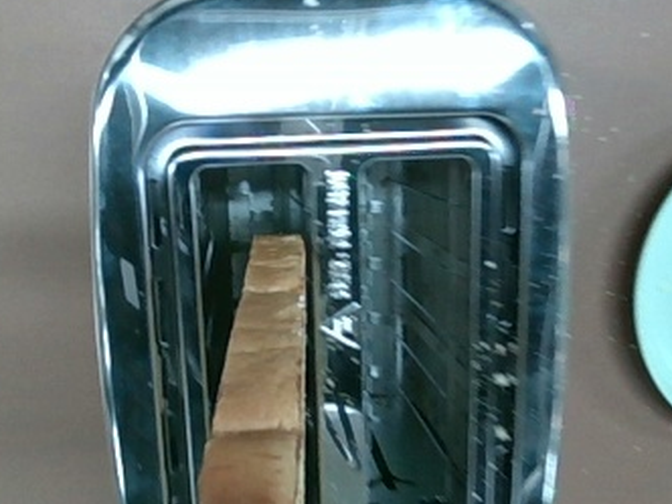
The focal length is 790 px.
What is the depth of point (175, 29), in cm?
22.9
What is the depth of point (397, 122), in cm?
24.0
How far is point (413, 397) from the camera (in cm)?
27.9
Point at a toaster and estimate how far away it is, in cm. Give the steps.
Pixel: (367, 114)
Endpoints: (98, 308), (565, 308)
Apparent span = 565 - 98 = 467 px
Real span ≈ 15.2 cm
Depth = focal length * real span / apparent span = 790 * 15.2 / 467 = 25.7 cm
